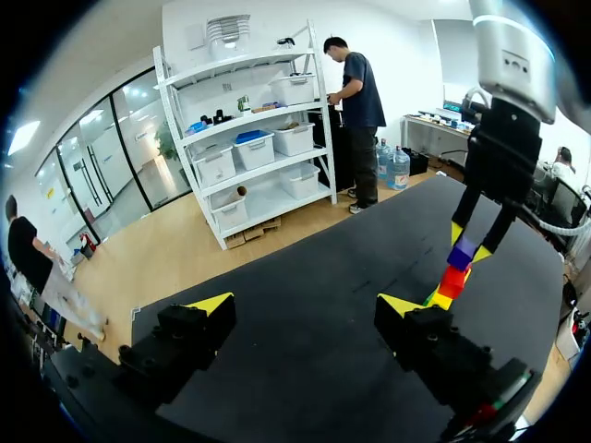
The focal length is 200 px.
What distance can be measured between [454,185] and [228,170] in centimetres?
137.2

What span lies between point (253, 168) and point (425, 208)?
4.027 feet

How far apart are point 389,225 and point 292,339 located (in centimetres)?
35.3

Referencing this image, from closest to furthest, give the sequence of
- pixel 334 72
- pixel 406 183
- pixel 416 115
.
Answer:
1. pixel 334 72
2. pixel 406 183
3. pixel 416 115

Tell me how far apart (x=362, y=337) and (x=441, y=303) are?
13.7 centimetres

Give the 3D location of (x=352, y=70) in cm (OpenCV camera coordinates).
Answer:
(32.1, -103.7, 96.4)

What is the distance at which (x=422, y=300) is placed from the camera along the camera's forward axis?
0.291 m

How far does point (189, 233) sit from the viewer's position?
189.4cm

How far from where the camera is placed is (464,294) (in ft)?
0.883

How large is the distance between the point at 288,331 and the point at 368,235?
0.285 metres

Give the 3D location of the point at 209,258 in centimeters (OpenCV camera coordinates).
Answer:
(-83.7, 29.4, 155.2)

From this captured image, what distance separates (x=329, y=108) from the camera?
1.656 meters

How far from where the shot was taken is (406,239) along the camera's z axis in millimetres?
418

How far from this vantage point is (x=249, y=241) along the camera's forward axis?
1659mm

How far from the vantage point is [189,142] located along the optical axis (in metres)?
1.050

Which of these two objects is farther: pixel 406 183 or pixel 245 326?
pixel 406 183

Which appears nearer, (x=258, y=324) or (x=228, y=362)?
(x=228, y=362)

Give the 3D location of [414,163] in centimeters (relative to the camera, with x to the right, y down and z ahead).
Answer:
(133.3, -75.0, 200.4)

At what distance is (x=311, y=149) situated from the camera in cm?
155.7

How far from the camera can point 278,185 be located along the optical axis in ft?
6.549

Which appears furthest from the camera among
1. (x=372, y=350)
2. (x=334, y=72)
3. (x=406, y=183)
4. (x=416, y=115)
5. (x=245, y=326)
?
(x=416, y=115)

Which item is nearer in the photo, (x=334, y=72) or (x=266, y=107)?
(x=266, y=107)

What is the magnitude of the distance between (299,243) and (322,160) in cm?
150.7
